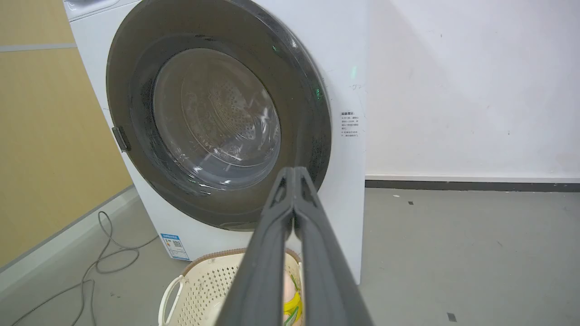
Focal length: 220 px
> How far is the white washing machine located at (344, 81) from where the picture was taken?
The white washing machine located at (344, 81) has a depth from the camera of 36.6cm.
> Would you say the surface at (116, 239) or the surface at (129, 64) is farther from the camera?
Between the surface at (116, 239) and the surface at (129, 64), the more distant from the lens is the surface at (116, 239).
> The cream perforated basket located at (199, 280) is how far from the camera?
In this image, the depth of the cream perforated basket located at (199, 280) is roughly 56.2cm.
